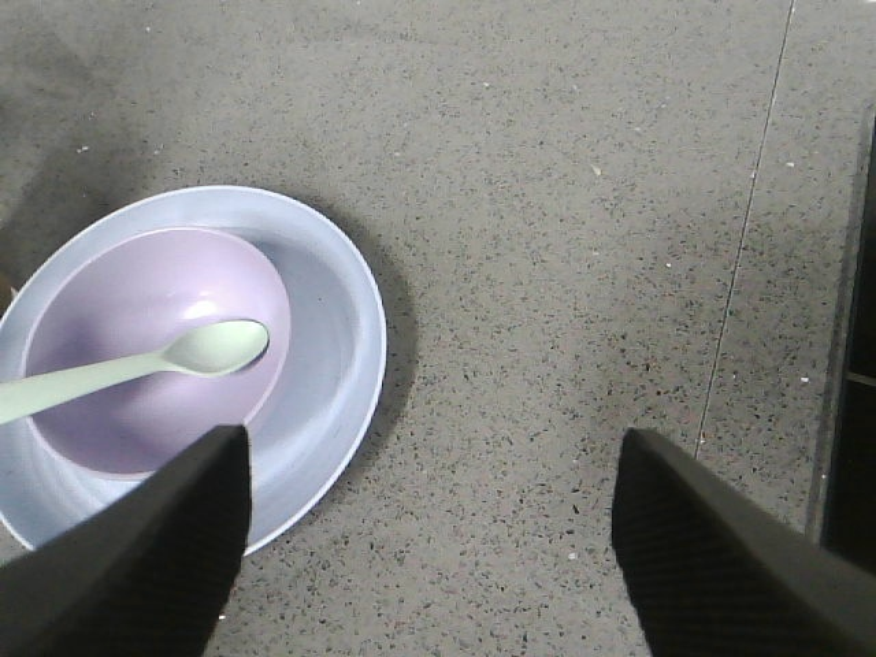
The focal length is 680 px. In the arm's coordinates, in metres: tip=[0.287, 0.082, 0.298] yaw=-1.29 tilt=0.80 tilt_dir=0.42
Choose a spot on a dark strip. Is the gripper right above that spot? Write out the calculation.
Dark strip: at (853, 359)
Where the gripper would land: (489, 560)
Offset right in the picture ≈ 0.182 m
Offset up in the picture ≈ 0.096 m
Picture right, in the arm's axes = (cos(yaw), sin(yaw)) = (cos(-1.29), sin(-1.29)) = (0.277, -0.961)
Picture up, in the arm's axes = (-sin(yaw), cos(yaw)) = (0.961, 0.277)
Move = offset right × picture right + offset up × picture up = 0.182 × (0.277, -0.961) + 0.096 × (0.961, 0.277) = (0.143, -0.148) m
New position = tip + move = (0.287, 0.082) + (0.143, -0.148) = (0.430, -0.066) m
Length of the move = √(0.143² + (-0.148)²) = 0.206 m
Lined up (within 0.02 m)? 0.206 ≥ 0.02, so no
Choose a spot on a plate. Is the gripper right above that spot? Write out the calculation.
Plate: at (337, 342)
Where the gripper would land: (489, 560)
Offset right in the picture ≈ -0.080 m
Offset up in the picture ≈ 0.111 m
Picture right, in the arm's axes = (cos(yaw), sin(yaw)) = (cos(-1.29), sin(-1.29)) = (0.277, -0.961)
Picture up, in the arm's axes = (-sin(yaw), cos(yaw)) = (0.961, 0.277)
Move = offset right × picture right + offset up × picture up = -0.080 × (0.277, -0.961) + 0.111 × (0.961, 0.277) = (0.085, 0.108) m
New position = tip + move = (0.287, 0.082) + (0.085, 0.108) = (0.372, 0.190) m
Length of the move = √(0.085² + 0.108²) = 0.137 m
Lined up (within 0.02 m)? 0.137 ≥ 0.02, so no
